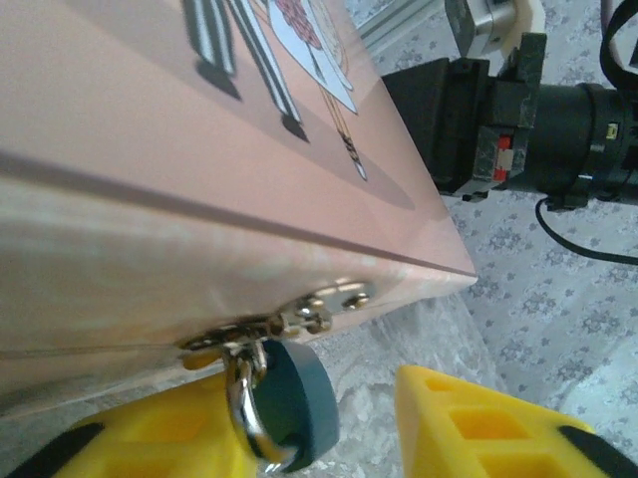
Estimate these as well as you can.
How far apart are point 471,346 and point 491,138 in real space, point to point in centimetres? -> 40cm.
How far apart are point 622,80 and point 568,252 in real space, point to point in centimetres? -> 48cm.
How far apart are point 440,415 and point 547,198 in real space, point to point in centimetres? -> 18cm.
